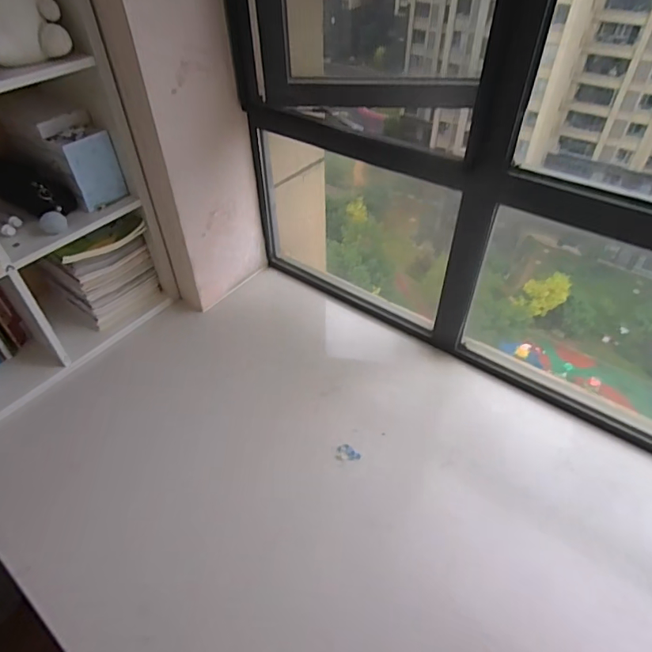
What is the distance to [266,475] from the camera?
2.908 feet

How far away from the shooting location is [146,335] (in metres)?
1.14

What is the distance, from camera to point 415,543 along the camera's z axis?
0.81 meters

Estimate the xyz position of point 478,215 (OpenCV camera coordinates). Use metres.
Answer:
(0.276, -0.201, 0.810)

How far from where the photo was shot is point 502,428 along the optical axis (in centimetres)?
92.1

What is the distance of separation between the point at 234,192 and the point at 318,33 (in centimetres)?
39.9

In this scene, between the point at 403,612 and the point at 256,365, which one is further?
the point at 256,365

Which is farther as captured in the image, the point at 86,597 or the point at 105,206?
the point at 105,206

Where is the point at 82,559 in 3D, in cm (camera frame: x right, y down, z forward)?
(-41.5, 39.5, 77.9)

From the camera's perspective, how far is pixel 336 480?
2.885ft

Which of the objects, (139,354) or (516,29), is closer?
(516,29)

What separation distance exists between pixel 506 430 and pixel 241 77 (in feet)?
3.06

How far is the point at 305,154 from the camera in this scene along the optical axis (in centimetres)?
129.0

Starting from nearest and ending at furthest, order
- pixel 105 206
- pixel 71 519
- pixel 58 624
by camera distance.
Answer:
1. pixel 58 624
2. pixel 71 519
3. pixel 105 206

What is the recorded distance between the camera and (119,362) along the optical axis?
1.10 metres

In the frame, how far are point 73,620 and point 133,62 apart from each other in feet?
3.13

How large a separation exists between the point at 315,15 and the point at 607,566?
1.17 meters

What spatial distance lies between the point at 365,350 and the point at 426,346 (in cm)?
15.7

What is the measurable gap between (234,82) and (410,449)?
856mm

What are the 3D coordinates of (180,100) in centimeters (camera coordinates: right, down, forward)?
(-29.0, -44.9, 86.6)

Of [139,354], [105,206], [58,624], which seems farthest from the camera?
[139,354]

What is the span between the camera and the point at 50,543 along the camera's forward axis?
0.78m

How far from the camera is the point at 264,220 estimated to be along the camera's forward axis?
1.23 m
